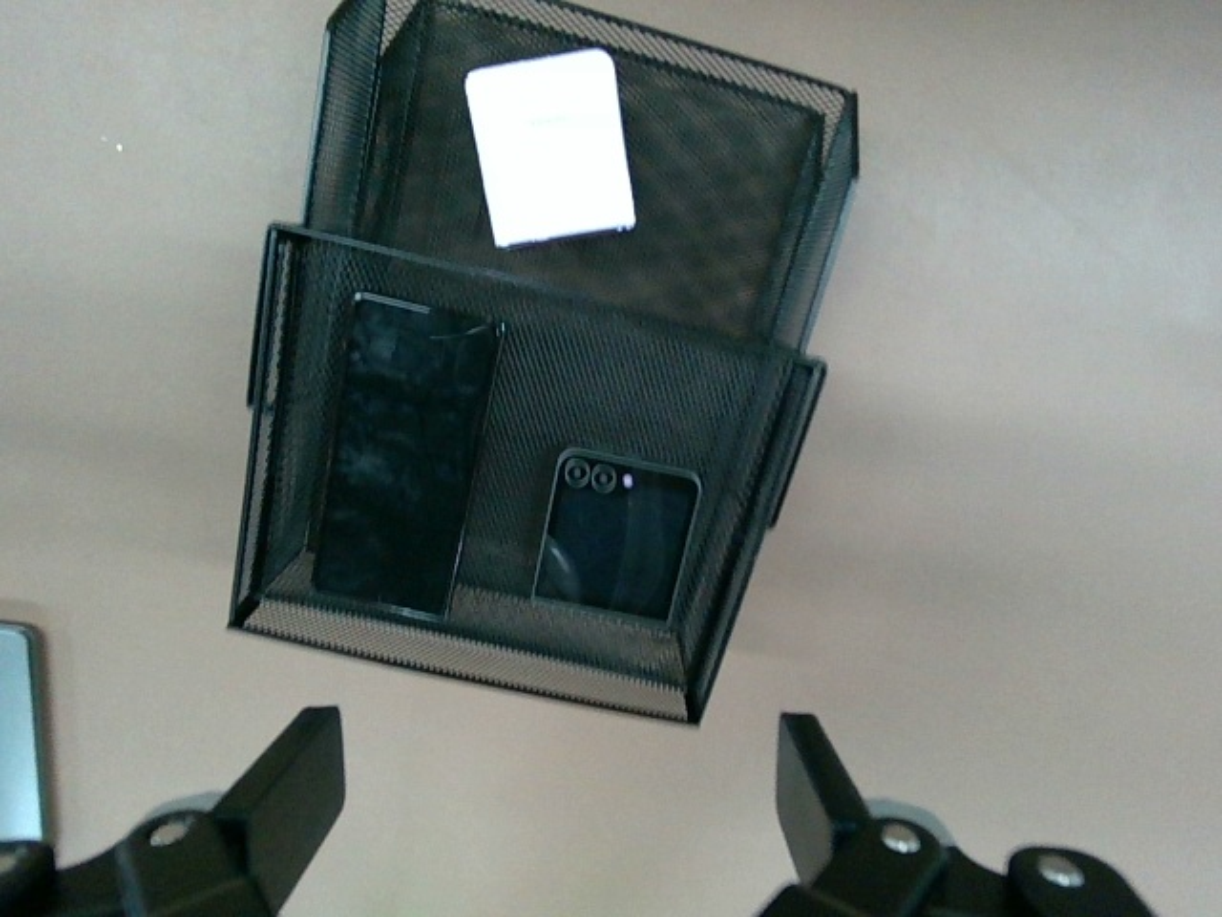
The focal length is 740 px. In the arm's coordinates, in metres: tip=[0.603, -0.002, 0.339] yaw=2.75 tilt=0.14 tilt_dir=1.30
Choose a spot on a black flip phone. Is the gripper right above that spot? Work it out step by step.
Black flip phone: pixel (417, 363)
Spot straight below the gripper: (581, 481)
Error right in the picture: about -0.075 m
Error up in the picture: about 0.058 m
Picture right, in the arm's axes = (cos(yaw), sin(yaw)) = (cos(2.75), sin(2.75)) = (-0.924, 0.382)
Picture up, in the arm's axes = (-sin(yaw), cos(yaw)) = (-0.382, -0.924)
Move = error right * picture right + error up * picture up = -0.075 * (-0.924, 0.382) + 0.058 * (-0.382, -0.924) = (0.047, -0.082) m
Goal = tip + move = (0.603, -0.002) + (0.047, -0.082) = (0.650, -0.084) m
Distance to move = sqrt(0.047^2 + (-0.082)^2) = 0.095 m
Lined up (within 0.02 m)? 0.095 >= 0.02, so no
